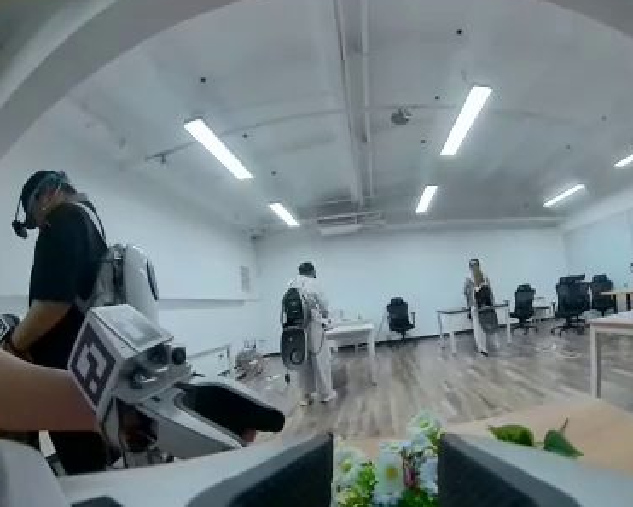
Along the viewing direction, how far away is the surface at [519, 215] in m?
4.59 metres from the camera.
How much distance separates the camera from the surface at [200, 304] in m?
About 4.34 metres.
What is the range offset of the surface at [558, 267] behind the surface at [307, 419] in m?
by 2.02 metres
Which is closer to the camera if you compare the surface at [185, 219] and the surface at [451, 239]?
Looks like the surface at [185, 219].
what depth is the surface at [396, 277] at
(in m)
It's 5.29 metres away.
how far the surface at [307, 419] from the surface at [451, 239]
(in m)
Around 4.60 metres.
